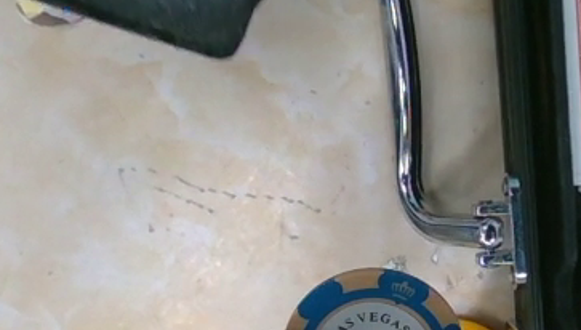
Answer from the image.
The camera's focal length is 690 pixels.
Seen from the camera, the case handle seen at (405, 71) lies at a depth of 9 inches.
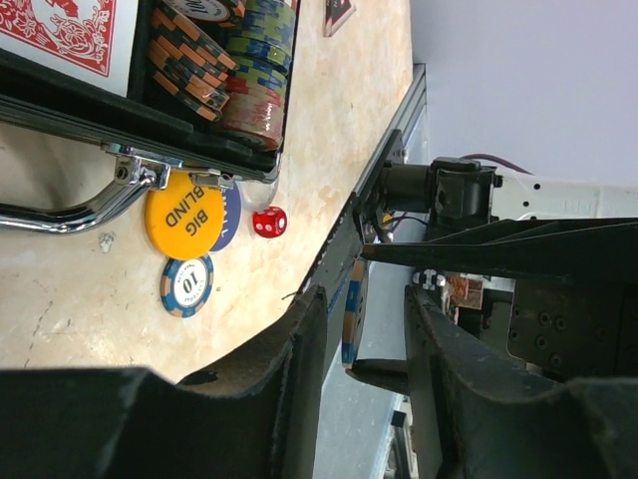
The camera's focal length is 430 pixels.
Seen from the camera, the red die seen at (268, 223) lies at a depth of 12 inches.
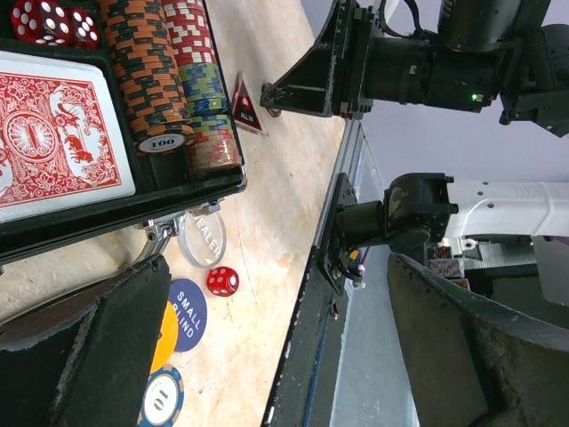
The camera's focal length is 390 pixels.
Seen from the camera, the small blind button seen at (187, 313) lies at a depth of 10 inches.
